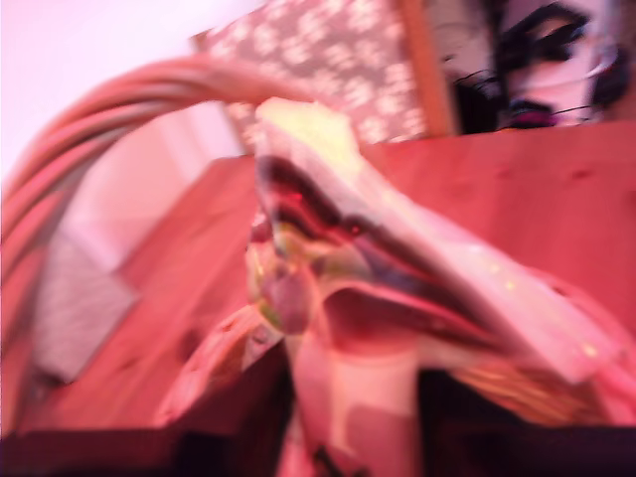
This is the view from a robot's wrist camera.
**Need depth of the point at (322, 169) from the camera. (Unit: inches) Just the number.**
4.2

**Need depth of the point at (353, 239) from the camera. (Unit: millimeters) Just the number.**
102

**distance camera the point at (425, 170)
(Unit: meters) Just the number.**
0.469

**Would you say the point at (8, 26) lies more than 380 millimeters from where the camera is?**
yes

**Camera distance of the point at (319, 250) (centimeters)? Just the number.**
10.2

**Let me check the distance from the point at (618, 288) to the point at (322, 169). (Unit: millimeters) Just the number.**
273

